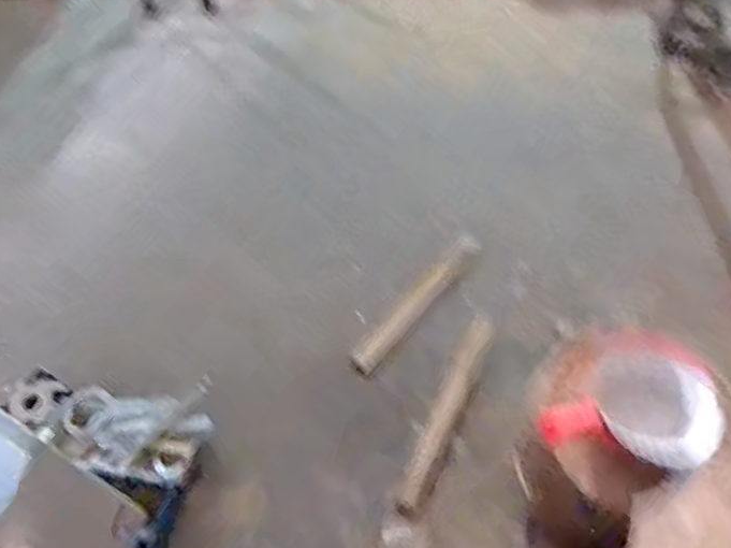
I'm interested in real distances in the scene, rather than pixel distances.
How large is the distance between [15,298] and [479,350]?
1.39 metres

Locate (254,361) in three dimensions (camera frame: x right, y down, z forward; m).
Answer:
(-0.262, 0.207, 1.536)

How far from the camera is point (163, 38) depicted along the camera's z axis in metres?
2.20

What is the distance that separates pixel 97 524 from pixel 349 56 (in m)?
1.70

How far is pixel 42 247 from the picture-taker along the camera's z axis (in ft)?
6.56

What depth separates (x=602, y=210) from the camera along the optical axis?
162.6 centimetres

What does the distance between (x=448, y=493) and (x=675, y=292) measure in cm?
72.1

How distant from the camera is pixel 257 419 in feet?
4.93

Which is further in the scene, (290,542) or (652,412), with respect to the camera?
(290,542)

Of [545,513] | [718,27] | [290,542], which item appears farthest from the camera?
[718,27]

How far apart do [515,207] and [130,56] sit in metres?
1.42

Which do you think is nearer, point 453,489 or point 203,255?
point 453,489

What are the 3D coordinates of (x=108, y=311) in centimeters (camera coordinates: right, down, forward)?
(-80.8, 11.6, 204.1)

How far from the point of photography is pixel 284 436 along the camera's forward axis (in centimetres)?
149.6

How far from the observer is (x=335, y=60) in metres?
2.29

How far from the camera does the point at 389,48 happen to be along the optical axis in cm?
230.7

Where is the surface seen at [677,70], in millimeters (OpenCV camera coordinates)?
(975, -635, 1990)

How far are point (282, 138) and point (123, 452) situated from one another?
1.26 m

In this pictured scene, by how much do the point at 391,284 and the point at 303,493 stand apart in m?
0.55

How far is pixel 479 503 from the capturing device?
134.9 centimetres

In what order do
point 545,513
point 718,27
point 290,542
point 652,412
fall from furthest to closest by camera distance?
point 718,27 > point 290,542 > point 545,513 > point 652,412

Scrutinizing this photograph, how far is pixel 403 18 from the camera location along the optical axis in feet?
7.48

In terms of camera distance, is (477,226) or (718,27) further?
(718,27)
